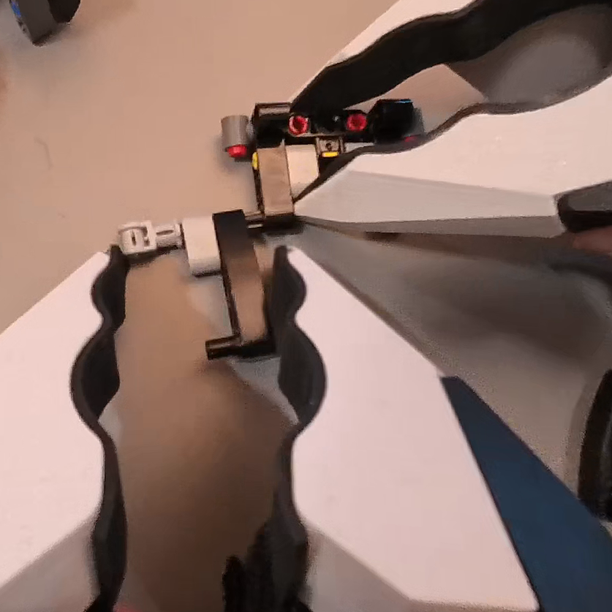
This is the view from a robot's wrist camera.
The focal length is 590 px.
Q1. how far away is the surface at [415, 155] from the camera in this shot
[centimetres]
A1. 13.2

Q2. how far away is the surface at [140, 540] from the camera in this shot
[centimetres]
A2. 13.7

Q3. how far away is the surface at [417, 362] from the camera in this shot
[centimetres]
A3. 10.1

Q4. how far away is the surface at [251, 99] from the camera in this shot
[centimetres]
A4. 16.8

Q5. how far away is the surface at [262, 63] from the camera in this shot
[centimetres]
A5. 17.1

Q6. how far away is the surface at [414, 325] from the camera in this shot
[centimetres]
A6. 16.7

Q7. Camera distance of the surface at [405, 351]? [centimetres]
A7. 10.3

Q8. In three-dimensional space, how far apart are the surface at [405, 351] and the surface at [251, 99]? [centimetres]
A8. 9.8

